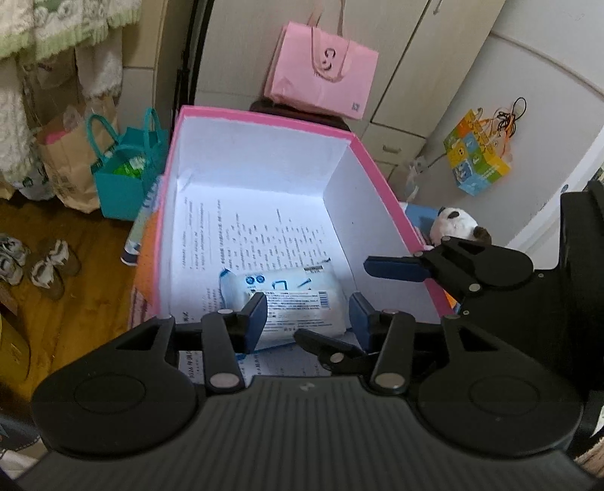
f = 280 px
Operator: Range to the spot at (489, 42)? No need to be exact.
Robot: Estimated at 0.81 meters.
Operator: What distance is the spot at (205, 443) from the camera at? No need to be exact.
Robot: Roughly 0.04 meters.
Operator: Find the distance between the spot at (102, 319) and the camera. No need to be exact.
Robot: I'd estimate 0.72 meters.
